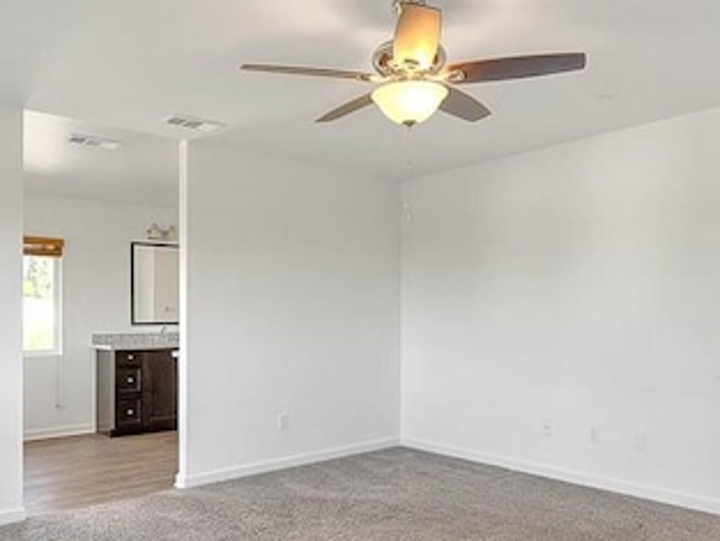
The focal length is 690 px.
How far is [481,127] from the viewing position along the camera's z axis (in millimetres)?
4684

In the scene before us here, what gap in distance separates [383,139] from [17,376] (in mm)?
2856

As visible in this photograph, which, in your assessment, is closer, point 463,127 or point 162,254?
point 463,127

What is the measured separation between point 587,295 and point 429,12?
2.93m

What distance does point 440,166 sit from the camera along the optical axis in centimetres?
590

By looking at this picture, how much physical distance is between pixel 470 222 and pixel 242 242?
1897 mm

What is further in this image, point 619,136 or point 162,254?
point 162,254

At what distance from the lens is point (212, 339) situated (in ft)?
16.7

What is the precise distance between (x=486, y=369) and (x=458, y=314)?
55 centimetres

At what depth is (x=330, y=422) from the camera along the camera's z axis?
18.8 feet

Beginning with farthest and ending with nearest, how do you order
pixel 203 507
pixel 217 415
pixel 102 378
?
pixel 102 378, pixel 217 415, pixel 203 507

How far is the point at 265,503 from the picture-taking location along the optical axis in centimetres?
436

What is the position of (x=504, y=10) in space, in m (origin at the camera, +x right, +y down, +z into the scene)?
(0.59, -1.03, 2.90)

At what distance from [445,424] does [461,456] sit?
12.8 inches

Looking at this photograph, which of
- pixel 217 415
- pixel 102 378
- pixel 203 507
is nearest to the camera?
pixel 203 507

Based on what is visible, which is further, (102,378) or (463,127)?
(102,378)

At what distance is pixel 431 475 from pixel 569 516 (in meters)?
1.28

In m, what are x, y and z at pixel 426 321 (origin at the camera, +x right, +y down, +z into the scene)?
(0.60, 0.47, 6.14)

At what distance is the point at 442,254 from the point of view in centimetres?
604

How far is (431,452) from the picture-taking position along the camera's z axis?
589 cm

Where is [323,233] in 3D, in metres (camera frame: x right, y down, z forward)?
(-0.30, -0.29, 5.85)

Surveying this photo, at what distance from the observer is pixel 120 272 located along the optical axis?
25.6 feet

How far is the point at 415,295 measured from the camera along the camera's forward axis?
6.27 metres
